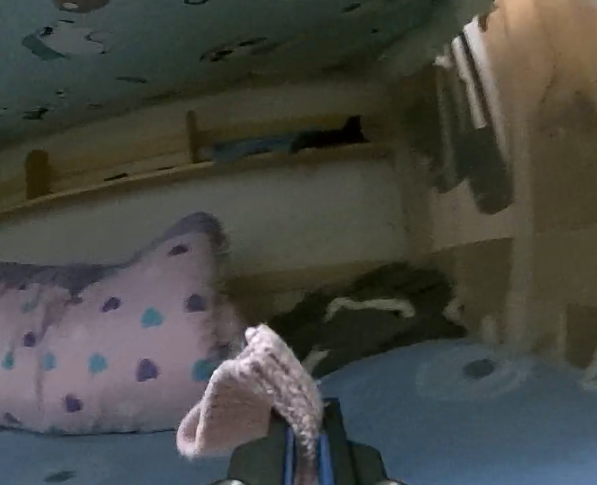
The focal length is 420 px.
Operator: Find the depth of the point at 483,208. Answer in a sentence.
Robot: Its depth is about 86 centimetres.
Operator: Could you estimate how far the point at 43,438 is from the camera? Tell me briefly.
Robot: 72 centimetres from the camera.
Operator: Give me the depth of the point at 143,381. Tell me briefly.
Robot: Estimated at 71 centimetres.
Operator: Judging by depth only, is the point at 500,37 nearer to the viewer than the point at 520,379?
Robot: No.
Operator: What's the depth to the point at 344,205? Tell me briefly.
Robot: Around 139 centimetres.
